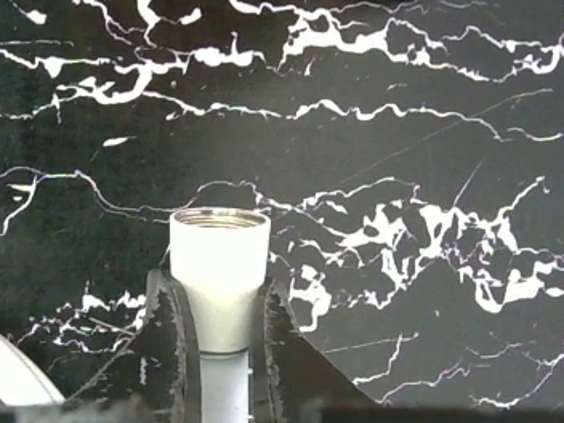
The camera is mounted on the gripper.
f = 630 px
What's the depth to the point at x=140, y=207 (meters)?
Around 0.263 meters.
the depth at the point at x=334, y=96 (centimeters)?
Approximately 31.5 centimeters.
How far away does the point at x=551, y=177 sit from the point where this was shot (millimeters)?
384 millimeters.
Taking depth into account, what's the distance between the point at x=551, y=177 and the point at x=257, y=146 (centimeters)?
19.5 centimeters
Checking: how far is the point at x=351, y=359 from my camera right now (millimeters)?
Roughly 305 millimeters from the viewpoint.
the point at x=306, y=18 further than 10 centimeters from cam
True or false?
true
